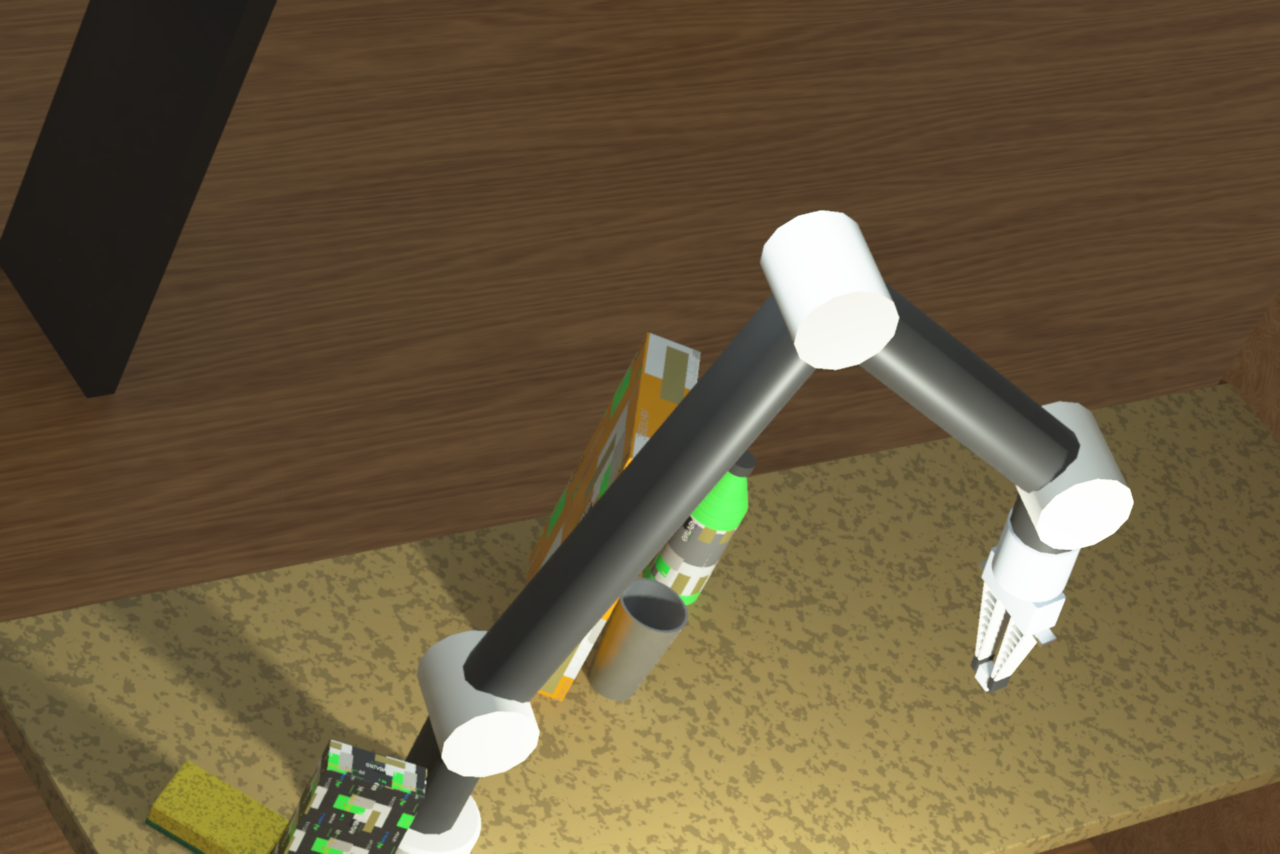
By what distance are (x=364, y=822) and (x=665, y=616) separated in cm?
51.6

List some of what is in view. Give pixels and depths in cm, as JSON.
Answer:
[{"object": "sponge", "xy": [214, 816], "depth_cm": 339.1}]

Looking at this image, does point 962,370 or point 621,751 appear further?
point 621,751

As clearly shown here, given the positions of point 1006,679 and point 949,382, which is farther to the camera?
point 1006,679

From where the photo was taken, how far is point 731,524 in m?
3.816

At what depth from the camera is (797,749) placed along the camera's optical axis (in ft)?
12.453

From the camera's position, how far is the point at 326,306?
16.535ft

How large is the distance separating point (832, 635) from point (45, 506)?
1.109 metres

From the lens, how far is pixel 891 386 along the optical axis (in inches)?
125.89

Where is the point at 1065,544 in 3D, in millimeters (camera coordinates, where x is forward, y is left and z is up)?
(3355, -375, -104)

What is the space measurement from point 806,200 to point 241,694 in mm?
2270

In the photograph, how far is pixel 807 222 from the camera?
10.255 feet

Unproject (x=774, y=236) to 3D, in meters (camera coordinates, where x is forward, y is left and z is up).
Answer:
(3.136, -0.111, 0.157)

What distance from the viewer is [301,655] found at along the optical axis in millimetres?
3620

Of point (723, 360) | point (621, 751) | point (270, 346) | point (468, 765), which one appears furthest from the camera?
point (270, 346)

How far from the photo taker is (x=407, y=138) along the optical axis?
211.82 inches

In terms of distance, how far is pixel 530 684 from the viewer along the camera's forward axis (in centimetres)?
334.7

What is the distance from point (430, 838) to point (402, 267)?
5.924 feet
